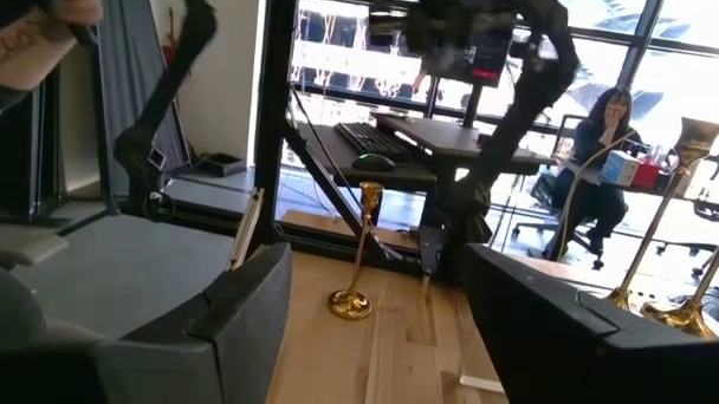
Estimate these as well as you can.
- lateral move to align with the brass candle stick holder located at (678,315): right: 30.5 centimetres
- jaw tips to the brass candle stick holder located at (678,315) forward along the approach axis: 20.2 centimetres
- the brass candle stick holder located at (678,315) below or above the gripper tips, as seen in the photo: below
